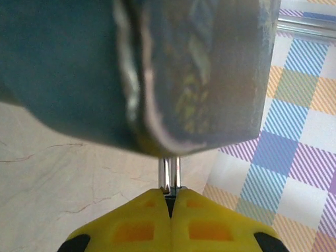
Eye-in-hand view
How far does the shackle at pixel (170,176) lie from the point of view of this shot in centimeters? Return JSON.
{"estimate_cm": 9.1}
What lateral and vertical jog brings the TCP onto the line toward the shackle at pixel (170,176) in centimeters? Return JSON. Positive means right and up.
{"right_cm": 0.0, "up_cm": 1.0}
